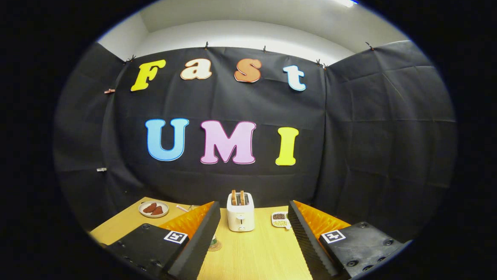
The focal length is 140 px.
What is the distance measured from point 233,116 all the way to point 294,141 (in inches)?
18.55

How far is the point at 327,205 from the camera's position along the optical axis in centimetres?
90.5

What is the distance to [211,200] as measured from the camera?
0.830 metres

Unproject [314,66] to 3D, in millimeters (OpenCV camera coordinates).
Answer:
(664, -880, 1131)

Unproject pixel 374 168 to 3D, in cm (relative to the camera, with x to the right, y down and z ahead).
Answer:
(81.6, 20.2, 61.4)

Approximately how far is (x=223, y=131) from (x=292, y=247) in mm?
820

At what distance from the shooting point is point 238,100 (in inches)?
36.85

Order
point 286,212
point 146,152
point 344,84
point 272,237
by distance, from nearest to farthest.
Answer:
point 272,237 → point 286,212 → point 146,152 → point 344,84

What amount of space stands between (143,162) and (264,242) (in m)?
0.941

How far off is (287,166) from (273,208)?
35.5 centimetres

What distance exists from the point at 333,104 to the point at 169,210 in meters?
1.552

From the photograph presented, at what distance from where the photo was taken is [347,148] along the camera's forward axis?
0.869 meters

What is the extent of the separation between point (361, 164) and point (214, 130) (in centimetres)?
104.1

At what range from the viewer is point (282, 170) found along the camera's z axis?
92.9 cm

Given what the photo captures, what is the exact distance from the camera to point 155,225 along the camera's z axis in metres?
0.457

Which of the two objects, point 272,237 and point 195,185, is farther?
point 195,185

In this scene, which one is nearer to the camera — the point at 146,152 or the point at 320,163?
the point at 146,152

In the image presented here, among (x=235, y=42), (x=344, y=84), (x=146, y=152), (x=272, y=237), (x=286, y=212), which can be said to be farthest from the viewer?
(x=235, y=42)

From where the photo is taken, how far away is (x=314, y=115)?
1.045 meters

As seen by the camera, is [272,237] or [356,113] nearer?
[272,237]

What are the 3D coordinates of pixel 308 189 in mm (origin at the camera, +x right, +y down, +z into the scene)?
(476, 443, 970)

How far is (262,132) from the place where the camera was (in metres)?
0.933

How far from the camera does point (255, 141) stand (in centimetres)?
91.5
